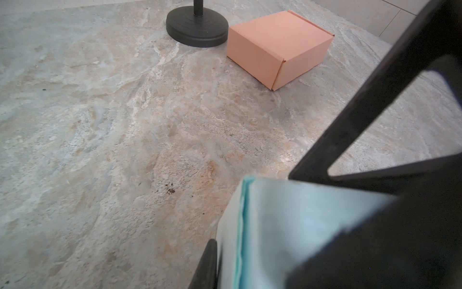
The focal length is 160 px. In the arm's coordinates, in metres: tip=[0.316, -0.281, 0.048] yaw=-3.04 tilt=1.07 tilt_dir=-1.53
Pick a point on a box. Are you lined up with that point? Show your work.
Box: at (278, 44)
Where the gripper would land, going straight down: (215, 254)
Error right in the picture: about 0.081 m
Error up in the picture: about 0.236 m
Picture right, in the arm's axes = (cos(yaw), sin(yaw)) = (cos(-3.04), sin(-3.04)) = (-0.995, -0.101)
Picture up, in the arm's axes = (-sin(yaw), cos(yaw)) = (0.101, -0.995)
Move = error right * picture right + error up * picture up = 0.081 * (-0.995, -0.101) + 0.236 * (0.101, -0.995) = (-0.057, -0.243) m
Goal = tip + move = (0.316, -0.281) + (-0.057, -0.243) = (0.259, -0.524) m
Length of the move = sqrt((-0.057)^2 + (-0.243)^2) = 0.250 m
Lined up (within 0.02 m)? 0.250 >= 0.02, so no
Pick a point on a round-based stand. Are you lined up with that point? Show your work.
Round-based stand: at (196, 30)
Where the gripper would land, going straight down: (215, 254)
Error right in the picture: about -0.040 m
Error up in the picture: about 0.305 m
Picture right, in the arm's axes = (cos(yaw), sin(yaw)) = (cos(-3.04), sin(-3.04)) = (-0.995, -0.101)
Picture up, in the arm's axes = (-sin(yaw), cos(yaw)) = (0.101, -0.995)
Move = error right * picture right + error up * picture up = -0.040 * (-0.995, -0.101) + 0.305 * (0.101, -0.995) = (0.071, -0.299) m
Goal = tip + move = (0.316, -0.281) + (0.071, -0.299) = (0.387, -0.580) m
Length of the move = sqrt(0.071^2 + (-0.299)^2) = 0.307 m
Lined up (within 0.02 m)? 0.307 >= 0.02, so no
